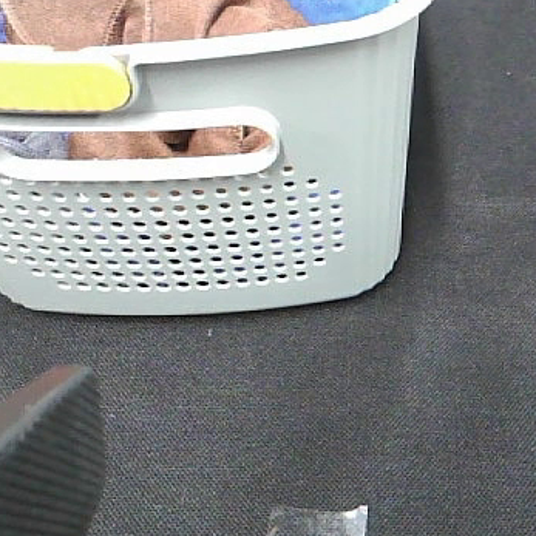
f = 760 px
jaw alignment to the grey perforated laundry basket at (269, 56)	36 mm to the left, then 29 mm up
closer_to_gripper the yellow strip at (6, 81) vs the brown towel at (147, 0)	the yellow strip
